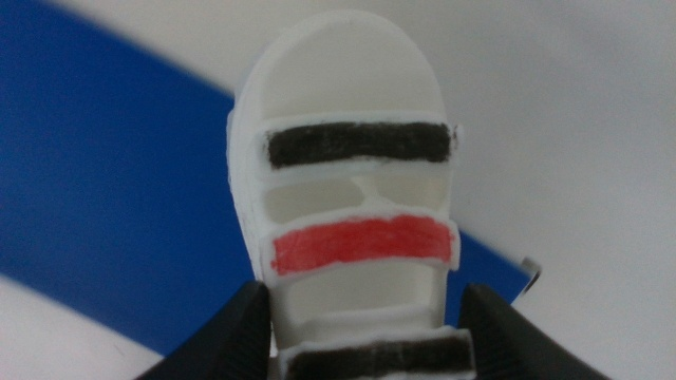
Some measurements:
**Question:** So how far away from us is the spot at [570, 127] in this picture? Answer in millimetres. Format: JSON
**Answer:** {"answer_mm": 168}

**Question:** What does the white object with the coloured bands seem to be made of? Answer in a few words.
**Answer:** Probably plastic or rubber

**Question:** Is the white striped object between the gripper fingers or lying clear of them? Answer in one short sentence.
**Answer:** Its lower end is between the two dark gripper fingers.

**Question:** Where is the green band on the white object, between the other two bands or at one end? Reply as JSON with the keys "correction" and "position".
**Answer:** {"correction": "the band is red, not green", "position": "between the two black bands"}

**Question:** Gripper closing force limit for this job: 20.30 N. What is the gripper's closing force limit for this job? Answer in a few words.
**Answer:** 20.30 N

